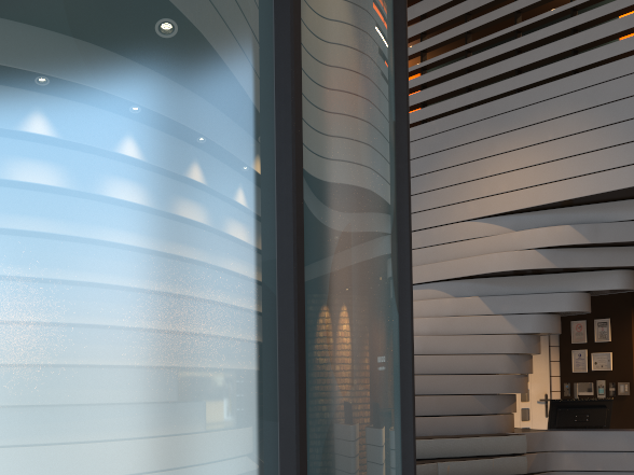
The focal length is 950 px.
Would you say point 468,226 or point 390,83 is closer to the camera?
point 390,83

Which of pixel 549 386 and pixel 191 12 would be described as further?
pixel 549 386

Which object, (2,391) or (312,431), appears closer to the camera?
(2,391)

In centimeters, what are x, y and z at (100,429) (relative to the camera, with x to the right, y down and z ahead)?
(-21, 18, 89)

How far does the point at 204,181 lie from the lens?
1.05m

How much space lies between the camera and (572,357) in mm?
11442

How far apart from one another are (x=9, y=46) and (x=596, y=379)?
36.1ft

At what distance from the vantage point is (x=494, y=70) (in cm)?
896

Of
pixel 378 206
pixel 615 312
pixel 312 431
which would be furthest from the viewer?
pixel 615 312

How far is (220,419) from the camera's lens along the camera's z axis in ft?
3.38

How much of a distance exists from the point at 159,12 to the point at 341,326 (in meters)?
0.50

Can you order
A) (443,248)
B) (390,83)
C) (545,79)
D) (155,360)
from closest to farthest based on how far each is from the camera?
(155,360) → (390,83) → (545,79) → (443,248)

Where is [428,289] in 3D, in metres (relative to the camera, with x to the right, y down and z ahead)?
(1.08, 0.51, 9.29)

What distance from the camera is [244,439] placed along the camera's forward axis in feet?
3.49

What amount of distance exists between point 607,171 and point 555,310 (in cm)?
137

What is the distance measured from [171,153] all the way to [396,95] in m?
0.85

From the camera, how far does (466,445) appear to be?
7.95 m

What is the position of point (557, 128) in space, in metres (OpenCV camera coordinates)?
(2.03, -0.90, 8.33)

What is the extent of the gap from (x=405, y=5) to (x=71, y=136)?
1.04 m

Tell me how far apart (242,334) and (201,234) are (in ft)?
0.42

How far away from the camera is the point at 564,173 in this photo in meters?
8.23

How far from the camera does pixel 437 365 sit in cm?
849

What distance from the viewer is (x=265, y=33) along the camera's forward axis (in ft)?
3.89
